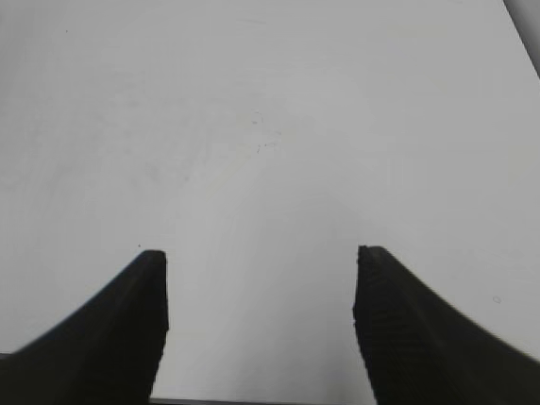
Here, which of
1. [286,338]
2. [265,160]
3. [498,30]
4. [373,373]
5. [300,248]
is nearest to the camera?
[373,373]

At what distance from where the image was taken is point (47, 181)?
1.416 feet

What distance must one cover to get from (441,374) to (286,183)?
0.37 metres

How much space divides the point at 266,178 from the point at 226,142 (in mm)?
62

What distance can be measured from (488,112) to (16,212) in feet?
1.56

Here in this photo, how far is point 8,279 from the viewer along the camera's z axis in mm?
376

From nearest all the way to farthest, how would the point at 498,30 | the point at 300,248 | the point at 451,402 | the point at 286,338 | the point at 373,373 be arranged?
1. the point at 451,402
2. the point at 373,373
3. the point at 286,338
4. the point at 300,248
5. the point at 498,30

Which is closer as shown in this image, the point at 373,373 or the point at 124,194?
the point at 373,373

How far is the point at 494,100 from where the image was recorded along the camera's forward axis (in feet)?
1.66

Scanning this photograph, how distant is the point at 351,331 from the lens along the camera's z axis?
357mm

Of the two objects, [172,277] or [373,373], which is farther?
[172,277]

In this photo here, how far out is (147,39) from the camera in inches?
21.81

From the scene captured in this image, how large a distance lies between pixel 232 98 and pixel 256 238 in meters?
0.18

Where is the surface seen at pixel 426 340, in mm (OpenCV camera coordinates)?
(26, 23, 79)

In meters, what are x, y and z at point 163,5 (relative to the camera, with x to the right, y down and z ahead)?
(-0.137, -0.255, 0.592)

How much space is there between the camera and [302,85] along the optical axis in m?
0.51

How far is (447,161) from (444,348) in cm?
41.1

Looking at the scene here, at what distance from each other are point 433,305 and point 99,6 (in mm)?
620

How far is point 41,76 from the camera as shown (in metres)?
0.51

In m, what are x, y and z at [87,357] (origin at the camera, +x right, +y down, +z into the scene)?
(-0.029, 0.024, 0.074)

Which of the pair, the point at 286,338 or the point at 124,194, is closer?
the point at 286,338

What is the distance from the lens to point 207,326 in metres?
0.36

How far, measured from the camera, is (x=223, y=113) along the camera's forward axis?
0.49m
